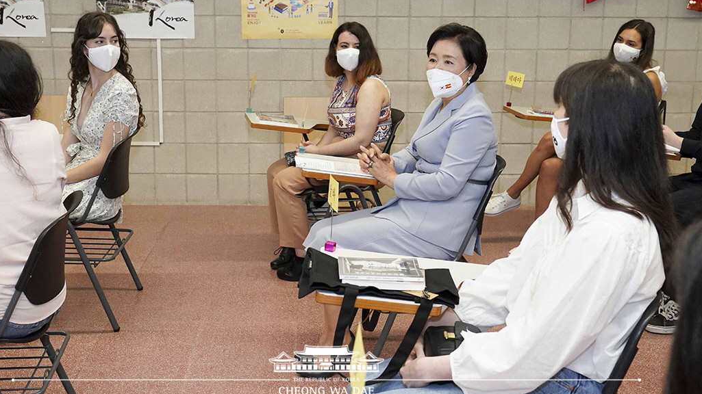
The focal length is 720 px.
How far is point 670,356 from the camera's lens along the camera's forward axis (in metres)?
0.73

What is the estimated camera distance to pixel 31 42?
4689 mm

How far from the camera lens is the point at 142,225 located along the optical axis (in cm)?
452

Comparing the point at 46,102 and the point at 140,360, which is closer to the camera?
the point at 140,360

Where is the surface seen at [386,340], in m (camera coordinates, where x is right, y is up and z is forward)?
(0.14, -0.56, 2.81)

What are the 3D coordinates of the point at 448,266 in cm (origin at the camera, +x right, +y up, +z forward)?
(28, -20, 204)

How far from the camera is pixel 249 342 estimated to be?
113 inches

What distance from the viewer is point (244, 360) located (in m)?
2.70

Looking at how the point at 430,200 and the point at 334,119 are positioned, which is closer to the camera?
the point at 430,200

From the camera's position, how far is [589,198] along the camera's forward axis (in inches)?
57.7

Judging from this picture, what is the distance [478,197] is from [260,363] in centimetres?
102

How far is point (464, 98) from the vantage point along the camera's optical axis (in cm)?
268

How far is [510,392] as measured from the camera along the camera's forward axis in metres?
1.41

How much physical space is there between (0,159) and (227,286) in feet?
5.76

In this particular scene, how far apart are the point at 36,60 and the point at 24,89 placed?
3072 mm

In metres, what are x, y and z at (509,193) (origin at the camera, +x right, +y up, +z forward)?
(0.96, 0.02, 4.39)

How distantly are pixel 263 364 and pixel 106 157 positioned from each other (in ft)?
3.65

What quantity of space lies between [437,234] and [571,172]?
3.86 ft

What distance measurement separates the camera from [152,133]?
16.1 feet

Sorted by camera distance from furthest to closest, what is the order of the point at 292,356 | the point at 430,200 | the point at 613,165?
the point at 430,200
the point at 292,356
the point at 613,165

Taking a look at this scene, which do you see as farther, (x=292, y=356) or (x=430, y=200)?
(x=430, y=200)

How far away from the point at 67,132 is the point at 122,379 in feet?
4.58

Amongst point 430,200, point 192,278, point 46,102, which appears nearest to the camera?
point 430,200
